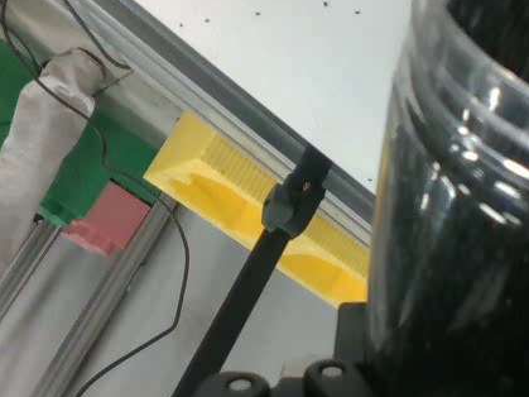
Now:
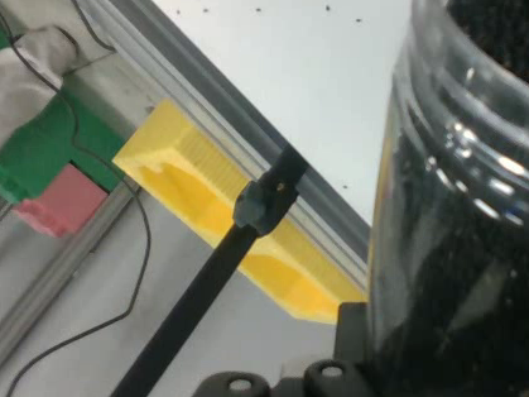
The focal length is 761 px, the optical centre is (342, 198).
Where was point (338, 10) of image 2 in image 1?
[336, 7]
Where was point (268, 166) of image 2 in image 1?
[293, 166]
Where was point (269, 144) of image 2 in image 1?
[292, 144]
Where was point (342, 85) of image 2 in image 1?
[351, 79]
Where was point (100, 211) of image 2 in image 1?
[144, 225]
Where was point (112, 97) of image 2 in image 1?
[144, 112]
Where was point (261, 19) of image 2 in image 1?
[261, 23]
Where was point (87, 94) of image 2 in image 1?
[120, 110]
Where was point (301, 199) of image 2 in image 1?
[331, 195]
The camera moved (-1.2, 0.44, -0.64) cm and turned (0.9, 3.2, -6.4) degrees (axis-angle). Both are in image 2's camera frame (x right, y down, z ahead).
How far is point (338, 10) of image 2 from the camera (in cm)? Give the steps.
In image 1: (336, 7)
Lens distortion: small
Corrected for the turn = (336, 7) rotated by (-0.9, -3.2, 6.4) degrees = (314, 18)
Parallax in x = 314 - 338 = -24 px
Pixels from centre = 314 - 342 = -28 px
Depth = (focal length * move right - pixels from centre * move ahead) / parallax = (761 * (-1.2) - (-28) * (-0.64)) / (-24) = (-913.2 - 17.92) / (-24) = -931.12 / (-24) = 38.8 cm
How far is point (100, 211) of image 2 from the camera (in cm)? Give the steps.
In image 1: (144, 225)
Lens distortion: small
Corrected for the turn = (144, 225) rotated by (-0.9, -3.2, 6.4) degrees = (95, 212)
Parallax in x = 95 - 100 = -5 px, too small to triangulate
Depth ~ 213.0 cm
